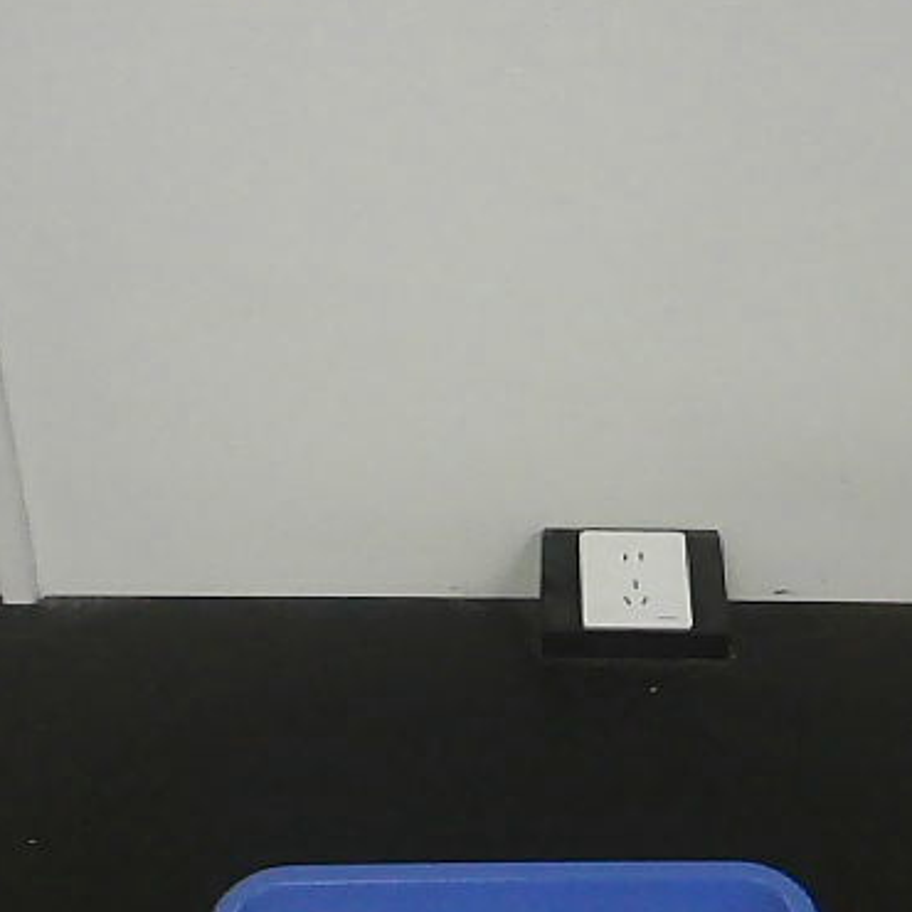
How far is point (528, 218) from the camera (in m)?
0.90
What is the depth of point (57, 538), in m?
1.02
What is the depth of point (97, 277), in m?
0.92
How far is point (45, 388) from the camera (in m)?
0.96
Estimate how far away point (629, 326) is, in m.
0.93
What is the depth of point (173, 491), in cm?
98.9
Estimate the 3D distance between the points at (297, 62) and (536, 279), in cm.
23.0
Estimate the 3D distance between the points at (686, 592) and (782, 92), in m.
0.38
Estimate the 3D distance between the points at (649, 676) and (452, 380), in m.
0.28
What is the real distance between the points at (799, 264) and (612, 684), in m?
0.34
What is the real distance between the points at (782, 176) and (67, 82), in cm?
51.6
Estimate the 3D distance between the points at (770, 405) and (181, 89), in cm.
49.6
